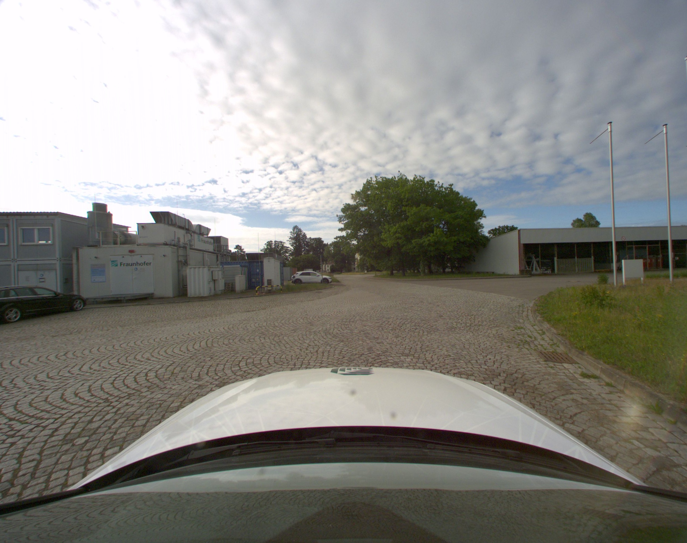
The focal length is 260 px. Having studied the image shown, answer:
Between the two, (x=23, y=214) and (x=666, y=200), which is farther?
(x=23, y=214)

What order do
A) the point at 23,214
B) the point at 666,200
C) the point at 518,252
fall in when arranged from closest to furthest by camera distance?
1. the point at 666,200
2. the point at 23,214
3. the point at 518,252

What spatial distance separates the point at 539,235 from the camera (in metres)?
31.2

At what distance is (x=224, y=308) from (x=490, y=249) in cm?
3578

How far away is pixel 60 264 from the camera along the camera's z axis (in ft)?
53.9

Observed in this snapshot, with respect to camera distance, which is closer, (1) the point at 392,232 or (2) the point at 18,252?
(2) the point at 18,252

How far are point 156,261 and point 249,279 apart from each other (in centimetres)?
757

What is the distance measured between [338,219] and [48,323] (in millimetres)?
40355

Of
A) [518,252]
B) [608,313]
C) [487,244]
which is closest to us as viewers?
[608,313]

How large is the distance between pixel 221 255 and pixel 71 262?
11.1m

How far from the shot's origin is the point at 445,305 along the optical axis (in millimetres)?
10463

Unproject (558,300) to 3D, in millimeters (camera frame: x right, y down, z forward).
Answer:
(7510, 1086, 9201)

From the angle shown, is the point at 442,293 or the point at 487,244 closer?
the point at 442,293

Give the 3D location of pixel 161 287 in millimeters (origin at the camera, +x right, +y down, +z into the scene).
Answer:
(-12499, 1123, 17194)

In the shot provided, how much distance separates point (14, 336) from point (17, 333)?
590 millimetres

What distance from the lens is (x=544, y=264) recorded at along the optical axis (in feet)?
112

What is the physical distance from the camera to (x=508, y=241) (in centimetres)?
3309

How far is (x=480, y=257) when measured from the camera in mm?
38811

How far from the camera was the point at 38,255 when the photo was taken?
16.3m

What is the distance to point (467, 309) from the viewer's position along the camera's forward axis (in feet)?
30.6

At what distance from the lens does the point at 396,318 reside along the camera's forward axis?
802 centimetres

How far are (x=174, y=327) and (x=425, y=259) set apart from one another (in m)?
32.3

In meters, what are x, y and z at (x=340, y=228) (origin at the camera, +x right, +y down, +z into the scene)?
(-1.46, -7.31, 45.87)
